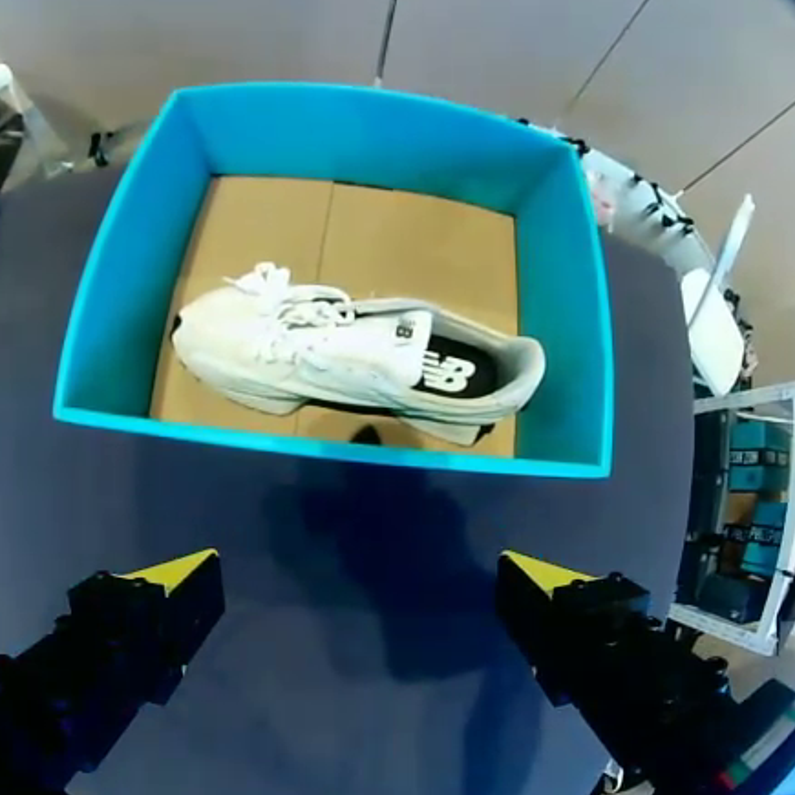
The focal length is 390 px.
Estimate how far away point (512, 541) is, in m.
0.352
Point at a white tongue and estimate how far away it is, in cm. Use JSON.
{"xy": [390, 342], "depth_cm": 24.2}
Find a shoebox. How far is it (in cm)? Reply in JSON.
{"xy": [353, 137], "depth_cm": 29.6}
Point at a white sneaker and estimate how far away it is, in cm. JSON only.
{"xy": [275, 344], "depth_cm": 25.9}
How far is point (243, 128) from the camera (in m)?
0.282
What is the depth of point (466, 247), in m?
0.373
